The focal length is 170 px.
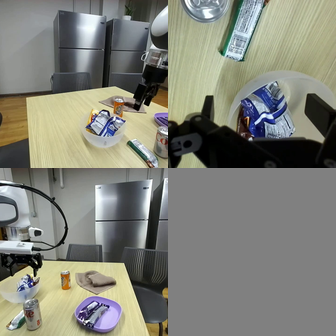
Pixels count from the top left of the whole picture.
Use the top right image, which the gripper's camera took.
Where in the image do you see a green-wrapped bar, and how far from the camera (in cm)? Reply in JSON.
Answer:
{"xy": [241, 32], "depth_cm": 28.1}

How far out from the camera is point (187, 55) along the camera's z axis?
0.301m

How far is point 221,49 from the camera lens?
1.023 ft

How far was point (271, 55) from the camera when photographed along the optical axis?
0.342 metres

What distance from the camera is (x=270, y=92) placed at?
1.127ft

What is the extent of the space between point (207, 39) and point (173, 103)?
0.156 metres

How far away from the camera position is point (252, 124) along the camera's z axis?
0.303m

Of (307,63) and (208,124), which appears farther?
(307,63)

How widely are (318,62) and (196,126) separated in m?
0.330

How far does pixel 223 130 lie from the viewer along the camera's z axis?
0.092m

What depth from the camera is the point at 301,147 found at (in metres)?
0.092

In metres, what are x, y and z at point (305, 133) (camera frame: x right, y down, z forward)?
(0.124, 0.117, 0.426)

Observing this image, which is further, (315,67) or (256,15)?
(315,67)

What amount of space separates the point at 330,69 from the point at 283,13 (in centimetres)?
16.8

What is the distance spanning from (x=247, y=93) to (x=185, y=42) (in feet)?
0.467

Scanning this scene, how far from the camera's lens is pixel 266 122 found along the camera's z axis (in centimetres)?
29.2

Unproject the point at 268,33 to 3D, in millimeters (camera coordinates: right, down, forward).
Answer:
(30, -93, 318)

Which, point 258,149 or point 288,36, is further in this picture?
point 288,36
